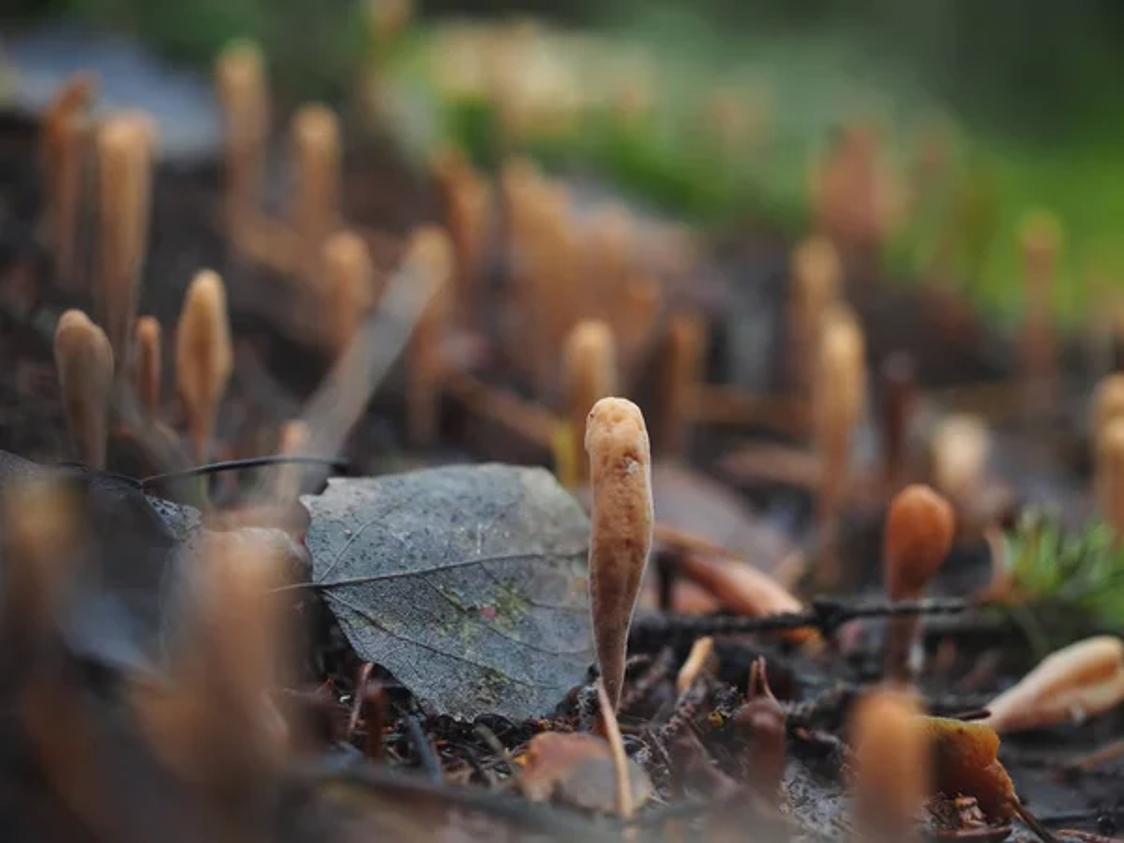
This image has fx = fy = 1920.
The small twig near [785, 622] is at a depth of 31.8 cm.
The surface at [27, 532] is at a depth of 20.3 cm.
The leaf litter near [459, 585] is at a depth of 28.4 cm.
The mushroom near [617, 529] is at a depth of 25.0 cm.
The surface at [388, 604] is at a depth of 27.5 cm.
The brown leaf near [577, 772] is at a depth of 24.1 cm.
